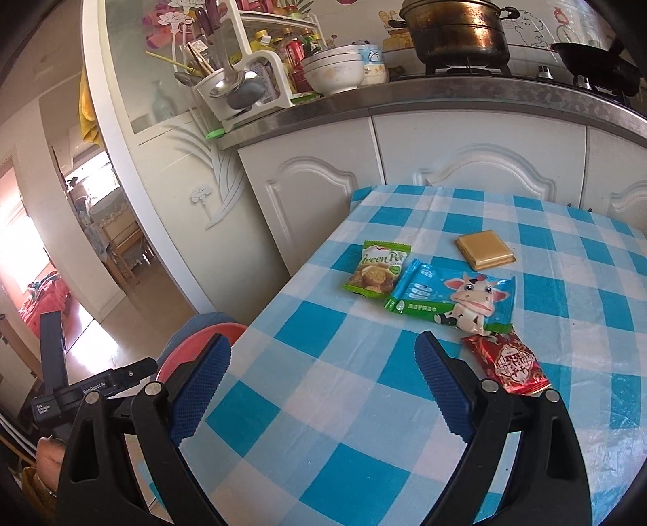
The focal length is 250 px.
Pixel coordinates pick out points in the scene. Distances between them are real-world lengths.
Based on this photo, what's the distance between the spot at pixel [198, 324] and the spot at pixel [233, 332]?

about 14 cm

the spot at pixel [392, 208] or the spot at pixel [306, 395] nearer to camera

the spot at pixel [306, 395]

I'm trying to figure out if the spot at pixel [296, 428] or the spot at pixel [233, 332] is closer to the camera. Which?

the spot at pixel [296, 428]

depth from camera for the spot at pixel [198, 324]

about 47 cm

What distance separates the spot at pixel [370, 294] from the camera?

about 24 cm

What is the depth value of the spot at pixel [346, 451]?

about 14 cm

